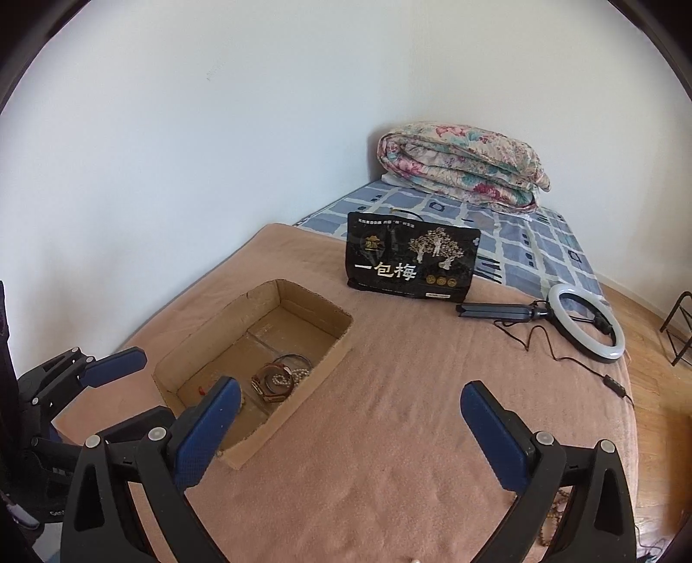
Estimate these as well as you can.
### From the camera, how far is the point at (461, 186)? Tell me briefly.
From where the picture was taken, the point at (461, 186) is about 96.8 centimeters away.

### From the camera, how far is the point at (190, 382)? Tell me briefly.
From where the picture was taken, the point at (190, 382) is about 33.7 centimeters away.

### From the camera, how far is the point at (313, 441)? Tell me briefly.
From where the picture was taken, the point at (313, 441) is about 29.2 centimeters away.

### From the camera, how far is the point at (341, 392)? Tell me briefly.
From where the picture was taken, the point at (341, 392) is about 35.0 centimeters away.

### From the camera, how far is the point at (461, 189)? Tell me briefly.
From where the picture was taken, the point at (461, 189) is about 98.8 centimeters away.

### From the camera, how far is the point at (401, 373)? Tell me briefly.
From where the picture was taken, the point at (401, 373) is about 37.1 centimeters away.

